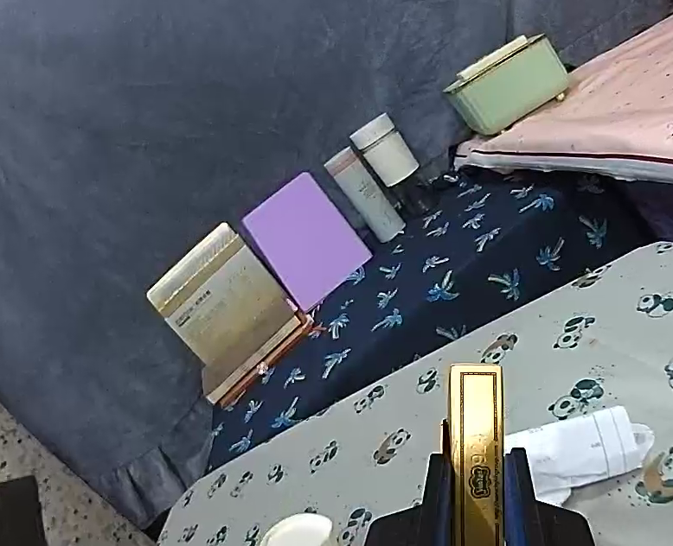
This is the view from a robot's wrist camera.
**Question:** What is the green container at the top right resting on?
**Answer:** The green container is resting on a pink cloth-covered surface.

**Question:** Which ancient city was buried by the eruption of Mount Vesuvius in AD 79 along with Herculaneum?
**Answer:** Pompeii

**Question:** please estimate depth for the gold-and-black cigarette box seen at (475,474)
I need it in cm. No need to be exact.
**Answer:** approx. 11 cm

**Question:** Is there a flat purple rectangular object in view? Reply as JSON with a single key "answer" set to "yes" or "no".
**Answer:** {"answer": "yes"}

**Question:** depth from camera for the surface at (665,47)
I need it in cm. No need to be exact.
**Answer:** approx. 72 cm

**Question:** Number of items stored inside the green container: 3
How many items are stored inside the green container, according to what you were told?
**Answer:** 3 items

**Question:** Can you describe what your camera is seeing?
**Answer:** Your gripper is near a shiny gold item above panda-print fabric, with assorted boxes and containers lined up on a dark patterned cloth in front of a grey fabric backdrop.

